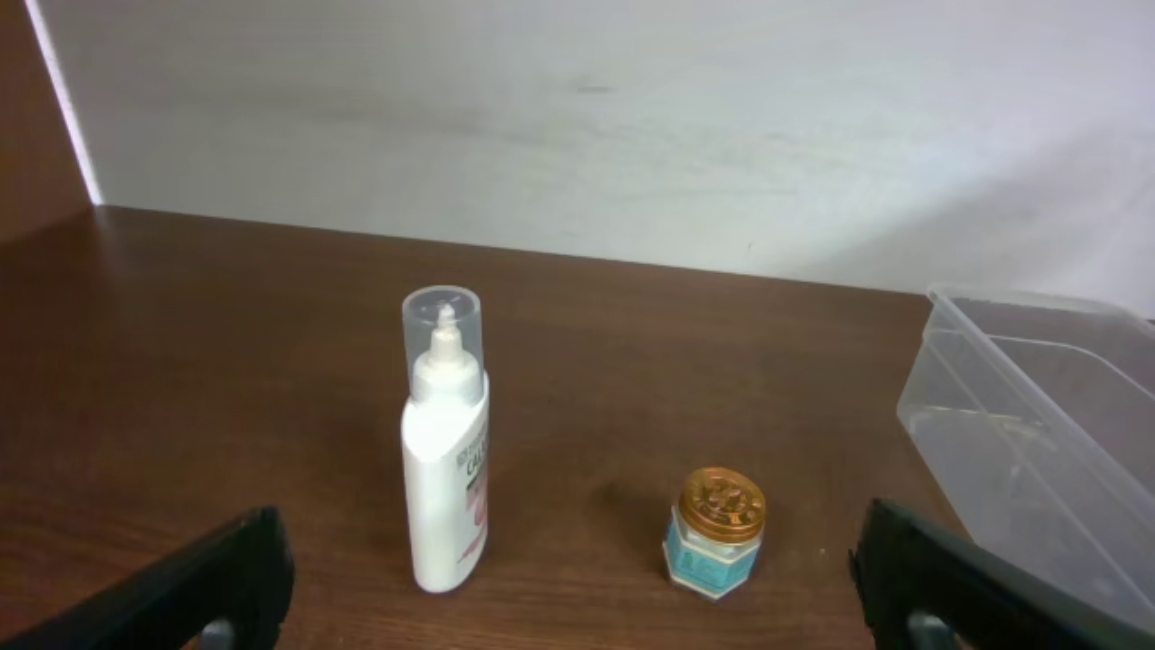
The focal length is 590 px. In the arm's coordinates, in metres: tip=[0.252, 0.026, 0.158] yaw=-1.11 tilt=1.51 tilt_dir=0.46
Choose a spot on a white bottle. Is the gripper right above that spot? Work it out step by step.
White bottle: pixel (446, 407)
Where the gripper would land: below the image
Offset right in the image ≈ -0.045 m
Offset up in the image ≈ 0.115 m
Image right, in the arm's axes = (cos(yaw), sin(yaw)) = (cos(-1.11), sin(-1.11)) = (0.445, -0.896)
Image up, in the arm's axes = (-sin(yaw), cos(yaw)) = (0.896, 0.445)
Move = offset right × image right + offset up × image up = -0.045 × (0.445, -0.896) + 0.115 × (0.896, 0.445) = (0.083, 0.091) m
Goal = tip + move = (0.252, 0.026) + (0.083, 0.091) = (0.335, 0.117) m
Distance to move = √(0.083² + 0.091²) = 0.123 m
Lined up (within 0.02 m)? 0.123 ≥ 0.02, so no
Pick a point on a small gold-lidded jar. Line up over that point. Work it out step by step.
Small gold-lidded jar: pixel (711, 544)
Where the gripper would land: below the image
Offset right in the image ≈ 0.074 m
Offset up in the image ≈ 0.115 m
Image right, in the arm's axes = (cos(yaw), sin(yaw)) = (cos(-1.11), sin(-1.11)) = (0.445, -0.896)
Image up, in the arm's axes = (-sin(yaw), cos(yaw)) = (0.896, 0.445)
Move = offset right × image right + offset up × image up = 0.074 × (0.445, -0.896) + 0.115 × (0.896, 0.445) = (0.136, -0.015) m
Goal = tip + move = (0.252, 0.026) + (0.136, -0.015) = (0.388, 0.011) m
Distance to move = √(0.136² + (-0.015)²) = 0.137 m
Lined up before the move (within 0.02 m)? 0.137 ≥ 0.02, so no
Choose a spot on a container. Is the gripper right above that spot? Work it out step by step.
Container: pixel (1029, 403)
Where the gripper would land: below the image
Offset right in the image ≈ 0.238 m
Offset up in the image ≈ 0.172 m
Image right, in the arm's axes = (cos(yaw), sin(yaw)) = (cos(-1.11), sin(-1.11)) = (0.445, -0.896)
Image up, in the arm's axes = (-sin(yaw), cos(yaw)) = (0.896, 0.445)
Move = offset right × image right + offset up × image up = 0.238 × (0.445, -0.896) + 0.172 × (0.896, 0.445) = (0.260, -0.137) m
Goal = tip + move = (0.252, 0.026) + (0.260, -0.137) = (0.512, -0.111) m
Distance to move = √(0.260² + (-0.137)²) = 0.294 m
Lined up (within 0.02 m)? 0.294 ≥ 0.02, so no
